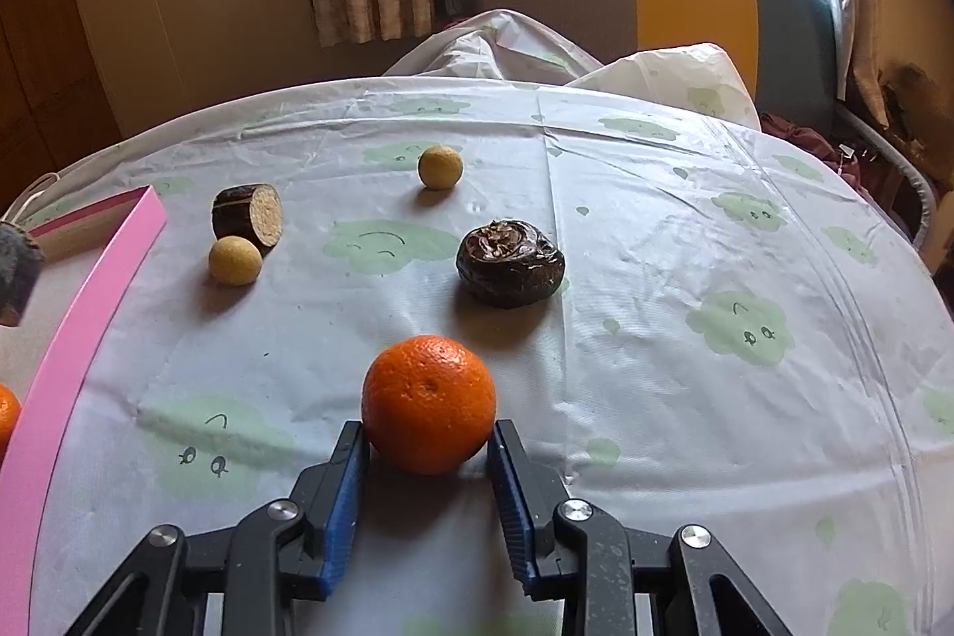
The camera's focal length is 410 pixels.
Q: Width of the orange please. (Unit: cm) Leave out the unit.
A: 3.8
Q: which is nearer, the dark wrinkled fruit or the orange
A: orange
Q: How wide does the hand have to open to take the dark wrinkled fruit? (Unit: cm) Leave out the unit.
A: 4.3
